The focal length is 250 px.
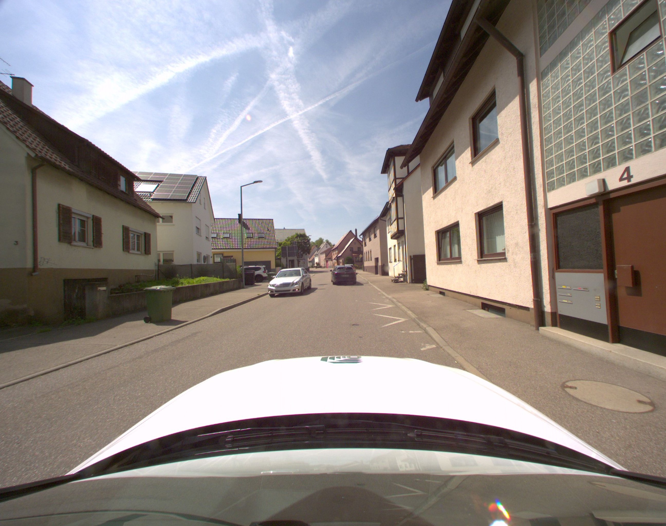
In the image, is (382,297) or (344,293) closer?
(382,297)

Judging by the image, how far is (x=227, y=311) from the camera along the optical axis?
31.6 ft

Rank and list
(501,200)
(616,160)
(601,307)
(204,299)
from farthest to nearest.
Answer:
(204,299), (501,200), (601,307), (616,160)

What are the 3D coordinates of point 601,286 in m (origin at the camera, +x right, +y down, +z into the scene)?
(3.85, 0.36, 3.64)

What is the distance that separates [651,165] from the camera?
295cm

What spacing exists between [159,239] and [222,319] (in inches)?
601

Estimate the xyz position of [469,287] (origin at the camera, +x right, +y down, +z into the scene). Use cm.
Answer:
(410, 80, 773)

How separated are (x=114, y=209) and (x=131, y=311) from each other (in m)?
6.31

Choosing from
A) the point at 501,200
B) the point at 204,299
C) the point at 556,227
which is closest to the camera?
the point at 556,227

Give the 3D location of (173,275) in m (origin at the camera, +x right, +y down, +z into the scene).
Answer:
(-11.19, 0.98, 17.02)

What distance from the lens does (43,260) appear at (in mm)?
8199

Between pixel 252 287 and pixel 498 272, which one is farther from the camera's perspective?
pixel 252 287

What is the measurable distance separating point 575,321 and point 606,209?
5.88 ft

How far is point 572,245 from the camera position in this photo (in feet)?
13.7

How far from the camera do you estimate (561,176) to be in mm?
4215

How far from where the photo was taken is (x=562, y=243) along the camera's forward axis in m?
4.36

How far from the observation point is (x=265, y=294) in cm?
1430

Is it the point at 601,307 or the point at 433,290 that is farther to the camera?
the point at 433,290

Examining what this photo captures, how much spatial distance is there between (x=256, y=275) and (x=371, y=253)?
16471 millimetres

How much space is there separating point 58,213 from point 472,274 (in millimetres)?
14182

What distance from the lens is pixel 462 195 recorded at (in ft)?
25.7

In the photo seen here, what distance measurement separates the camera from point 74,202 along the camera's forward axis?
9626 mm

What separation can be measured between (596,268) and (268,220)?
3723 centimetres
